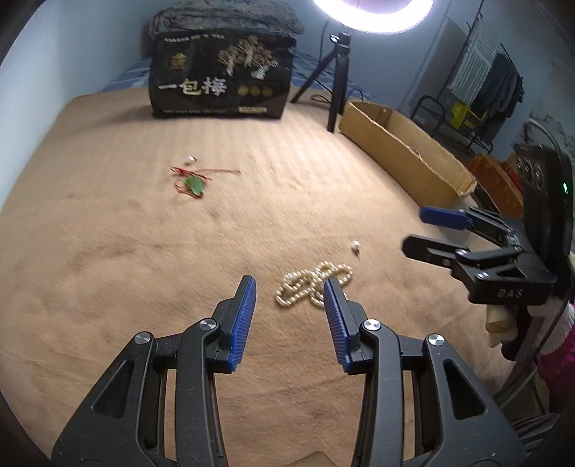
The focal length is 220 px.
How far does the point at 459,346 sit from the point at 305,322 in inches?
7.70

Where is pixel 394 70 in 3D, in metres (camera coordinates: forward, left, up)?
(1.459, -0.963, 1.419)

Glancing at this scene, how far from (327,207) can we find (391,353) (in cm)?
19.7

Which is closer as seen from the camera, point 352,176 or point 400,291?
point 400,291

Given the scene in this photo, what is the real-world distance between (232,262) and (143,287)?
0.08 meters

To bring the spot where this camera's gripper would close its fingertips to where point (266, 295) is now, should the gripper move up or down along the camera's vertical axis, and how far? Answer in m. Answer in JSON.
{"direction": "down", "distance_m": 0.019}

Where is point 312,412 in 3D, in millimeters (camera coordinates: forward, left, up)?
(119, -18, -136)

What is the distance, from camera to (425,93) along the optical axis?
65.96 inches

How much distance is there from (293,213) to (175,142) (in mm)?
190

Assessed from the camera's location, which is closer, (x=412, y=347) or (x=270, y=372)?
(x=412, y=347)

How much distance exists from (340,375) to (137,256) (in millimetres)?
193

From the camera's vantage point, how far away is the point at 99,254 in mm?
145

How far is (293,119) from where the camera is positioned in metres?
0.37

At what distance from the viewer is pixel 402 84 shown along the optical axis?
159.2 cm

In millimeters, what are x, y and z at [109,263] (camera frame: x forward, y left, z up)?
(144, 155, -32)

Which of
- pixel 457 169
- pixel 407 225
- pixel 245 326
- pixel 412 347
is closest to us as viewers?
pixel 412 347

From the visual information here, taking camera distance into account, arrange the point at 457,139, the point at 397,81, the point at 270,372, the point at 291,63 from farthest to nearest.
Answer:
1. the point at 457,139
2. the point at 397,81
3. the point at 291,63
4. the point at 270,372

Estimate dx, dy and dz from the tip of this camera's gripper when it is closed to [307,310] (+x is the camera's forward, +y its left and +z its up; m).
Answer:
(0.039, -0.016, -0.033)

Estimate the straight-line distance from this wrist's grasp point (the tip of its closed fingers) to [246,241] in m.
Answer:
0.08

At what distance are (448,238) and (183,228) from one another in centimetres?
35.5

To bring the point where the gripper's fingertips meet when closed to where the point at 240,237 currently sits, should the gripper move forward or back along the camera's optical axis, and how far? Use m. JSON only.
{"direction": "forward", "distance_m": 0.066}

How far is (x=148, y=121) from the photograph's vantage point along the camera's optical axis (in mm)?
279

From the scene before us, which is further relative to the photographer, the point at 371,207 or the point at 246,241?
the point at 371,207

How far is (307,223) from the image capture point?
0.22m

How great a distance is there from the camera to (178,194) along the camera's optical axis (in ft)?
0.68

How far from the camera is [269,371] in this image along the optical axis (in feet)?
0.44

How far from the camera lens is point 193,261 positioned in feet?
0.56
